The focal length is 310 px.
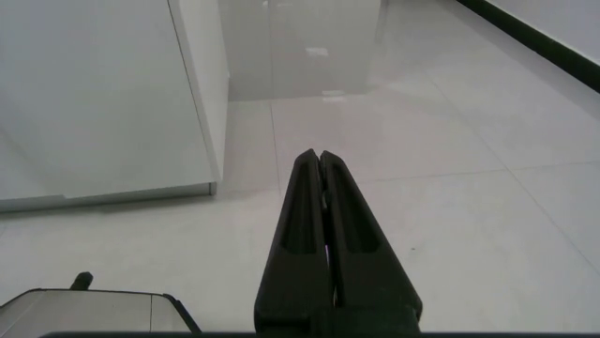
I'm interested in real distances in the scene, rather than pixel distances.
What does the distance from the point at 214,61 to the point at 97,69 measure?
0.33m

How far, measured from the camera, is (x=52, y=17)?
1.676ft

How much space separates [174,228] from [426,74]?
125.5cm

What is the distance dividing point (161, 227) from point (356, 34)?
979mm

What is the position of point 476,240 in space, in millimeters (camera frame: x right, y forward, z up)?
(493, 824, -194)

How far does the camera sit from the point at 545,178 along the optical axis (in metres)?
0.98

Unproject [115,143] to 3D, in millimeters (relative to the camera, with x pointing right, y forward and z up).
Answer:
(-418, 705, 62)

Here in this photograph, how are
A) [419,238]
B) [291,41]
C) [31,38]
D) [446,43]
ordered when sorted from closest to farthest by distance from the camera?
[31,38] < [419,238] < [291,41] < [446,43]

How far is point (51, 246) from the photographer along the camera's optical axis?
0.81 metres

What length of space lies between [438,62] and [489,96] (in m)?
0.32

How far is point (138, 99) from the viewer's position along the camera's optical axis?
2.072 feet

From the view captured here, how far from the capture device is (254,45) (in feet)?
3.80

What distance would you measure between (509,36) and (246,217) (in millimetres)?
1836

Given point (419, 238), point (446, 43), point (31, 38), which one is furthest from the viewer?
point (446, 43)

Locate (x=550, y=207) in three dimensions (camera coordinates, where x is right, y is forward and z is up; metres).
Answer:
(0.766, 0.903, -0.114)

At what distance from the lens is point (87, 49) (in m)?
0.55

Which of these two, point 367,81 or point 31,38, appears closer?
point 31,38

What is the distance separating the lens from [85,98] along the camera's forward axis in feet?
2.03

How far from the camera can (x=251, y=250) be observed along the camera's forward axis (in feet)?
2.63

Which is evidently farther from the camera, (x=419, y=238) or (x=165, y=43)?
(x=419, y=238)

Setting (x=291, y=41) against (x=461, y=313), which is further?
(x=291, y=41)

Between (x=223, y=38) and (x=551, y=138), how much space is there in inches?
50.00

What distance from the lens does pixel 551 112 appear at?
1.22 metres
